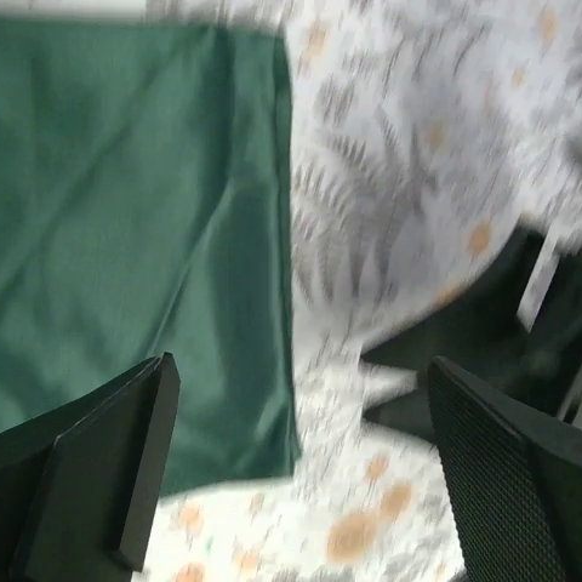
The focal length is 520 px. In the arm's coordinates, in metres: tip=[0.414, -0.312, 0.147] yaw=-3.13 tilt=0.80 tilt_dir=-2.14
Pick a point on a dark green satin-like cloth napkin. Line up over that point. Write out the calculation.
Dark green satin-like cloth napkin: pixel (41, 172)
Spot straight below the gripper: (173, 280)
Error right in the picture ~ -0.054 m
Error up in the picture ~ 0.053 m
Picture right, in the arm's axes = (cos(yaw), sin(yaw)) = (cos(-3.13), sin(-3.13)) = (-1.000, -0.012)
Picture up, in the arm's axes = (-sin(yaw), cos(yaw)) = (0.012, -1.000)
Move = error right * picture right + error up * picture up = -0.054 * (-1.000, -0.012) + 0.053 * (0.012, -1.000) = (0.055, -0.052) m
New position = tip + move = (0.414, -0.312) + (0.055, -0.052) = (0.469, -0.364) m
Distance to move = sqrt(0.055**2 + (-0.052)**2) = 0.076 m
Lined up before moving (within 0.02 m)? 0.076 >= 0.02, so no
